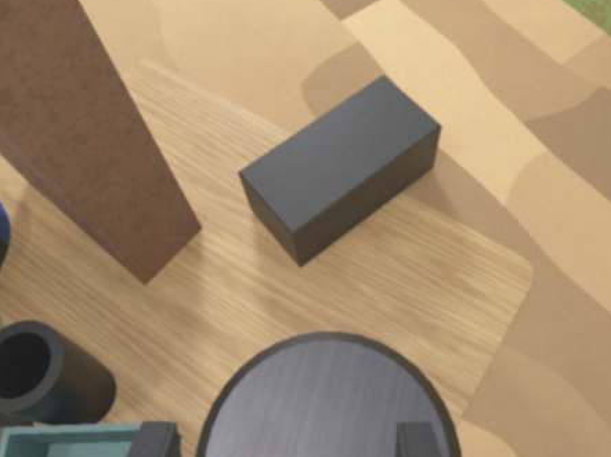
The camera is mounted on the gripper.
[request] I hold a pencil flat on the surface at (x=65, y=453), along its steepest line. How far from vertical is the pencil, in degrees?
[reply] Approximately 90 deg
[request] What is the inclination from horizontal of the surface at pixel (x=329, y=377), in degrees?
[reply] Approximately 0 deg
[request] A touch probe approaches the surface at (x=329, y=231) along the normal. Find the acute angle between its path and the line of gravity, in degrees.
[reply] Approximately 90 deg
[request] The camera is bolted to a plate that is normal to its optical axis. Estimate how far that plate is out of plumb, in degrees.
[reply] Approximately 63 deg
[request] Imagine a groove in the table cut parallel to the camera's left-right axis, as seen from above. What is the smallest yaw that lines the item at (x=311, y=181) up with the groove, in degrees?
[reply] Approximately 38 deg
